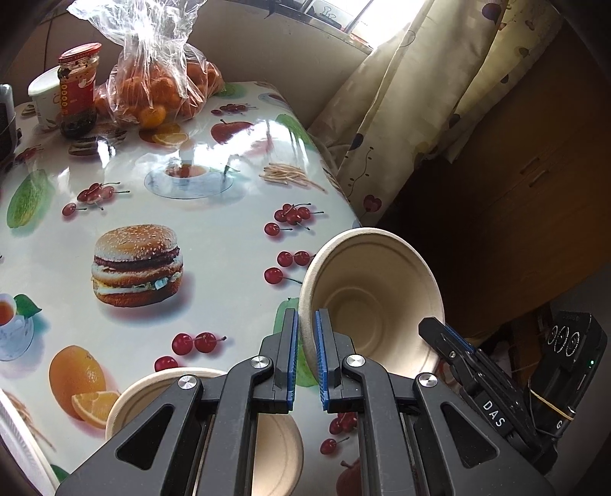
The depth of pixel x=287, y=321 exceeds that of pixel x=325, y=375 by 0.03 meters.
By my estimate, pixel x=226, y=385 is 0.07 meters from the camera.
Measured from the camera, pixel x=458, y=233 is 0.72 meters away.
Seen from the camera, of pixel x=158, y=272 and pixel x=457, y=231 the further one is pixel x=457, y=231.
